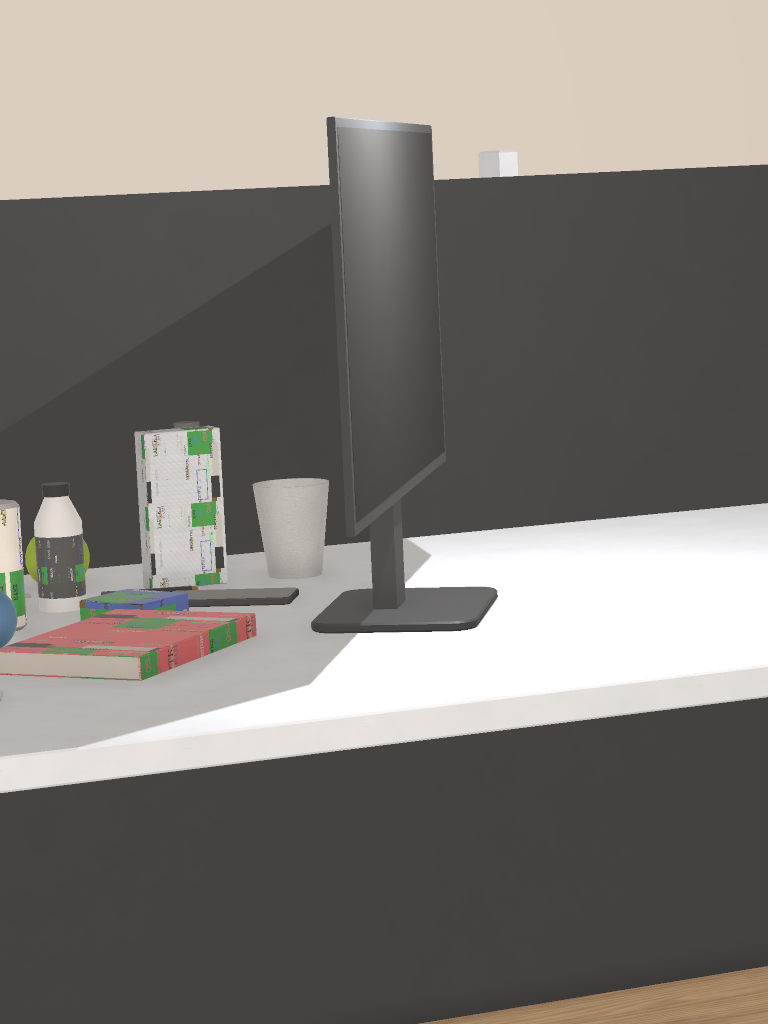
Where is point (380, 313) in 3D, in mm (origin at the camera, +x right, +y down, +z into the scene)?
(-3, -195, 2549)

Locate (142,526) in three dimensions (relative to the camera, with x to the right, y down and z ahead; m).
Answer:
(-0.273, 0.016, 2.941)

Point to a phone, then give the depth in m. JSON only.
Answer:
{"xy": [241, 597], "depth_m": 2.802}

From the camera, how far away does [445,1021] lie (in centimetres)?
351.2

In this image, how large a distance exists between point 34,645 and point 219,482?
51.5 cm

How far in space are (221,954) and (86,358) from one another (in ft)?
2.627

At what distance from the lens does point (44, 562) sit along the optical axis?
2.807m

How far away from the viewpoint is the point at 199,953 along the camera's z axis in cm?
338.7

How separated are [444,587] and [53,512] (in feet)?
1.409

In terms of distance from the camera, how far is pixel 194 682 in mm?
2377

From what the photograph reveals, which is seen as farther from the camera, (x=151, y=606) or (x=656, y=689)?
(x=151, y=606)

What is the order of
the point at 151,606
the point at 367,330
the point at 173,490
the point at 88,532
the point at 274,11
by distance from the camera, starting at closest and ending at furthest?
the point at 367,330 < the point at 151,606 < the point at 173,490 < the point at 88,532 < the point at 274,11

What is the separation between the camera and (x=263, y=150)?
5529 millimetres

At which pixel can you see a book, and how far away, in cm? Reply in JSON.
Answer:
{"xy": [126, 644], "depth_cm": 246.1}

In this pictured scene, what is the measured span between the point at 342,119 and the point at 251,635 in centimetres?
54.2

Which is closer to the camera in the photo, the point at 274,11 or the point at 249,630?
the point at 249,630

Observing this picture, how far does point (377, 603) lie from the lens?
267.3cm

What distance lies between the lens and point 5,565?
105.64 inches

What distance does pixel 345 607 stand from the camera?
269.5cm
